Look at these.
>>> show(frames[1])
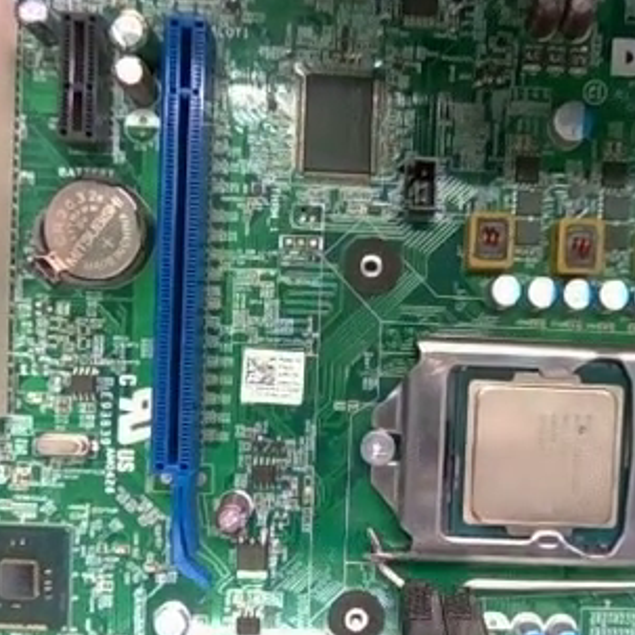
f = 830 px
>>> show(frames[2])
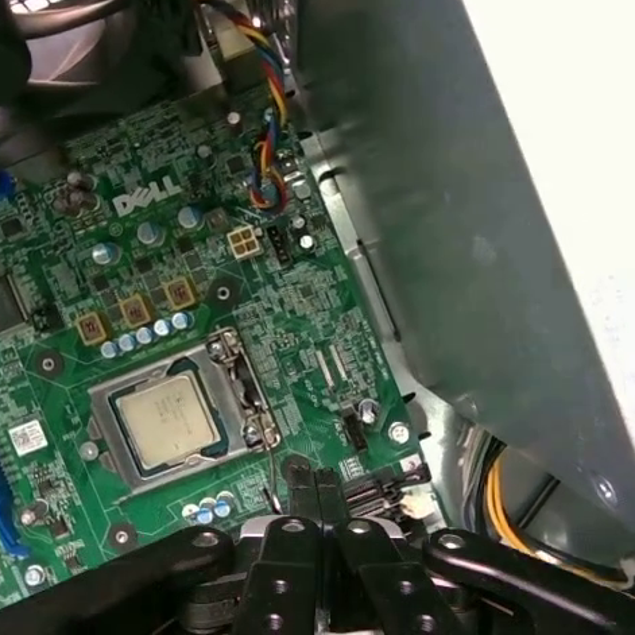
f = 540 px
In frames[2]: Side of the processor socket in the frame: left.
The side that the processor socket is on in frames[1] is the right.
